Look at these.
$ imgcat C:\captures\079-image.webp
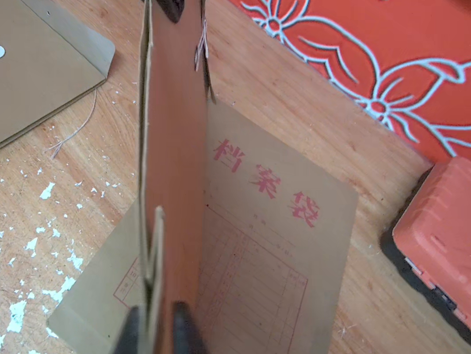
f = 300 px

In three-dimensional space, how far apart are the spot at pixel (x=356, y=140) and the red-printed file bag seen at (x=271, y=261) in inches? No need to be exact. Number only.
10

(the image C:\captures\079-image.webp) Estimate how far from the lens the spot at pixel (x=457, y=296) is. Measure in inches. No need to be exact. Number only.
16

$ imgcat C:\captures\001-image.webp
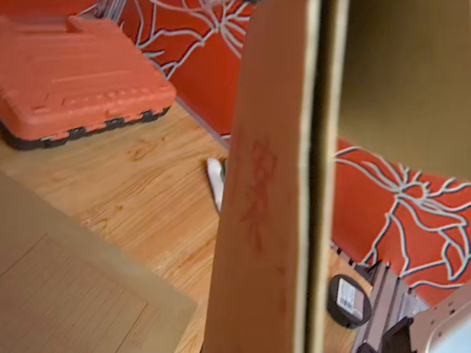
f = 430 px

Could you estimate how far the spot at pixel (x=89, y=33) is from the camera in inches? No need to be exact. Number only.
28

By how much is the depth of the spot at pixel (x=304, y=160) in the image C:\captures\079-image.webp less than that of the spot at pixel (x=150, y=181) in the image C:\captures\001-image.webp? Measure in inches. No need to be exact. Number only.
8

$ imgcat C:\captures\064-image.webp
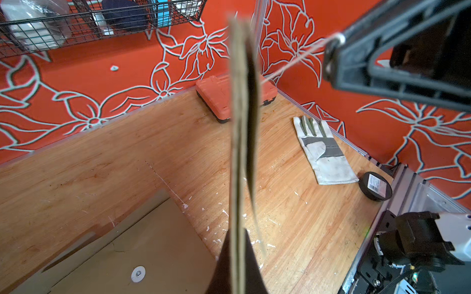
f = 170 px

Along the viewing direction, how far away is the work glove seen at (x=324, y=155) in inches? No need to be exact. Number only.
22

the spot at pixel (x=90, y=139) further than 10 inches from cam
yes

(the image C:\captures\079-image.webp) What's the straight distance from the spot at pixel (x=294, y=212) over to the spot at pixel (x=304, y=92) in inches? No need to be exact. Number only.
9

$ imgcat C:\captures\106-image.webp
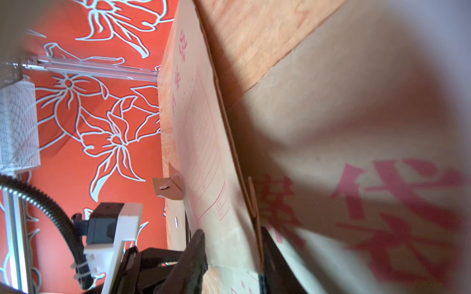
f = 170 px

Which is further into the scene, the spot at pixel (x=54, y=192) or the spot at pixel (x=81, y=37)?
spot at pixel (x=54, y=192)

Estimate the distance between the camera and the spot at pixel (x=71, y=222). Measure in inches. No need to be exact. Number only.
7

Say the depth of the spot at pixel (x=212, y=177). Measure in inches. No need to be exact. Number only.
6

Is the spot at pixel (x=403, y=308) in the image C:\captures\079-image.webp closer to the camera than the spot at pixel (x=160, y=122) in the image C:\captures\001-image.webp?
yes

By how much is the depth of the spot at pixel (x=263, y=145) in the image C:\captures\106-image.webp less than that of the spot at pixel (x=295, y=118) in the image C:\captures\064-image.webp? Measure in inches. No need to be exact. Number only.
21

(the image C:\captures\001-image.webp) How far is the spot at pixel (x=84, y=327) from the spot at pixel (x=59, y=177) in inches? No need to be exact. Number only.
8

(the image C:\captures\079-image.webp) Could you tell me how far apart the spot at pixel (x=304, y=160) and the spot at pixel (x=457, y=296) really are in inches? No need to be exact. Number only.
8

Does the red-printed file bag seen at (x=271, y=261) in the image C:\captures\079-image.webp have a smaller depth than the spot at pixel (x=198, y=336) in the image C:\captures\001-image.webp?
yes

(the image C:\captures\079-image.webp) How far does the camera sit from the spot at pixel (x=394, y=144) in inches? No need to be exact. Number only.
22

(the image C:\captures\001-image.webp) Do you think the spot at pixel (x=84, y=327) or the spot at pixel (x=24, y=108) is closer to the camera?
spot at pixel (x=84, y=327)

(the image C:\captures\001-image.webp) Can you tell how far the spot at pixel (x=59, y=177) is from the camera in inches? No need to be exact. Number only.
23

